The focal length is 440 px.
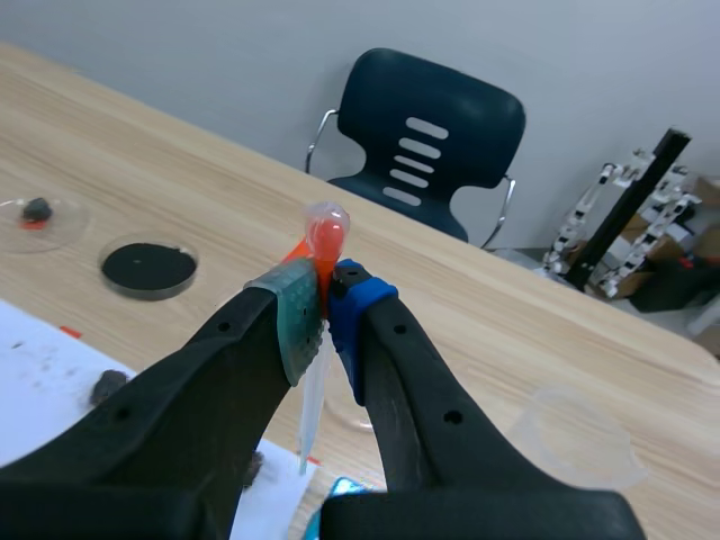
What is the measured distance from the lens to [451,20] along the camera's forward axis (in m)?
1.281

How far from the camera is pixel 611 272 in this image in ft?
6.212

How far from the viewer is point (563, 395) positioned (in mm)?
453

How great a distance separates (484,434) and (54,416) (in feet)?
1.146

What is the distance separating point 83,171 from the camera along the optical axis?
51.6 cm

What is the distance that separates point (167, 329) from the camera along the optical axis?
38.6 centimetres

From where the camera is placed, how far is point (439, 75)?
1.053 m

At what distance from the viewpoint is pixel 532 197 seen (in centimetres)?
179.6

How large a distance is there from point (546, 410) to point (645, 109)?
1503mm

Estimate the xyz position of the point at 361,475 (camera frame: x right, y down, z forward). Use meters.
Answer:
(-0.004, 0.158, 0.334)

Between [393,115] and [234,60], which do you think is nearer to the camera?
[393,115]

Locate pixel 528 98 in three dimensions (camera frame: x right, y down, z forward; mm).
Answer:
(545, -573, 1478)

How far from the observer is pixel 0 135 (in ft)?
1.703

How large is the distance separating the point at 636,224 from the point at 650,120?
0.485 m

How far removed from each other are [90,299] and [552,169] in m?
1.675

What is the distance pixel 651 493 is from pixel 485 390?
0.168 metres

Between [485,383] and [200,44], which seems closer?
[485,383]

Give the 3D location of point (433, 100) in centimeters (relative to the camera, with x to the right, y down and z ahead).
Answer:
(16.2, -40.6, 106.7)

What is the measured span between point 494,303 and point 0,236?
1.720 feet

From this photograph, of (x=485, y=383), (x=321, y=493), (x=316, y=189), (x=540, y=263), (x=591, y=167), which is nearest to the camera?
(x=321, y=493)

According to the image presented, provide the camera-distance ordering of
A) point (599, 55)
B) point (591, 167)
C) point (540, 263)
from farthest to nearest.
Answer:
point (540, 263)
point (591, 167)
point (599, 55)

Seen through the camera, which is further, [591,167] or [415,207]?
[591,167]

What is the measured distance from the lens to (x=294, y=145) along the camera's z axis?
4.850 ft
